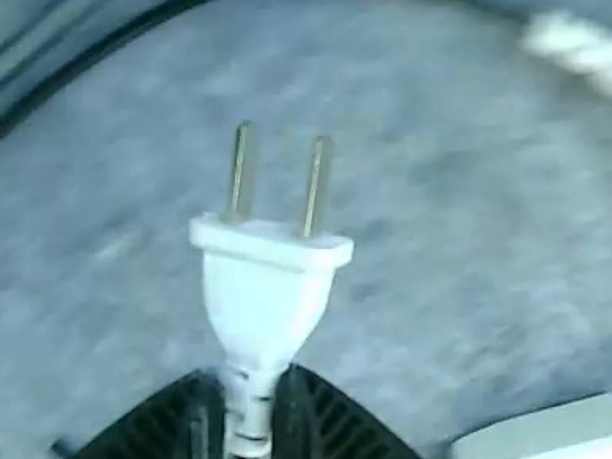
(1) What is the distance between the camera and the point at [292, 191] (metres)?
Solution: I'd estimate 0.172 metres.
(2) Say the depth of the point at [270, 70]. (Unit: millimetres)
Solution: I'd estimate 162 millimetres.
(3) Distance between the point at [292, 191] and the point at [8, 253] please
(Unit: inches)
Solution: About 2.9 inches, straight-line.
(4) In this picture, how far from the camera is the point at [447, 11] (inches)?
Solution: Estimated at 6.2 inches.
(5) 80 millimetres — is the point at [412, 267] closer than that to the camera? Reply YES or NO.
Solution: NO
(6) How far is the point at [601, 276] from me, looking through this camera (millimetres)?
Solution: Somewhere near 180 millimetres.
